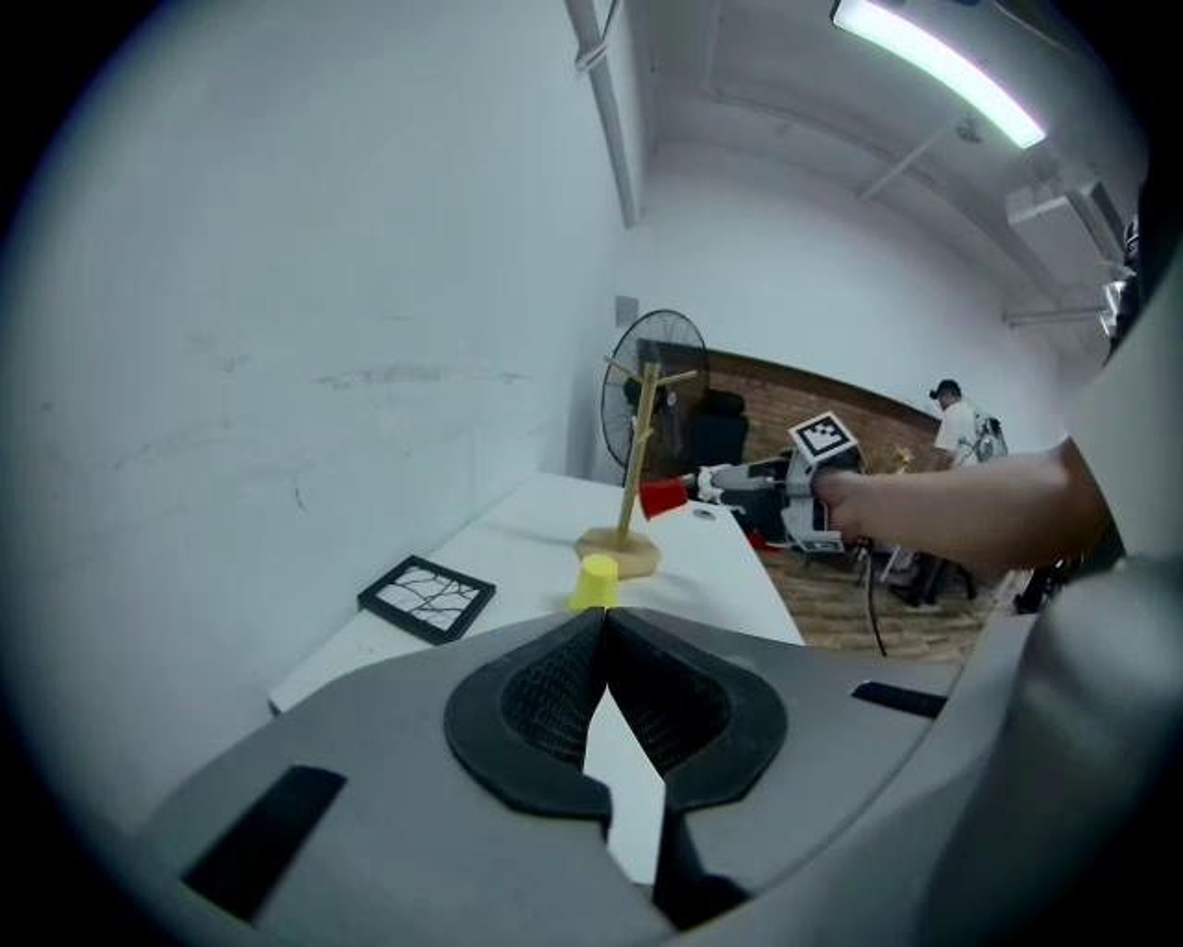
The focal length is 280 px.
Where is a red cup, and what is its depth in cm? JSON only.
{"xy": [664, 496], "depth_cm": 47.2}
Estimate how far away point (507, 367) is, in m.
0.58
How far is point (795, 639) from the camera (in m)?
0.34
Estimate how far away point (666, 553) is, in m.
0.54
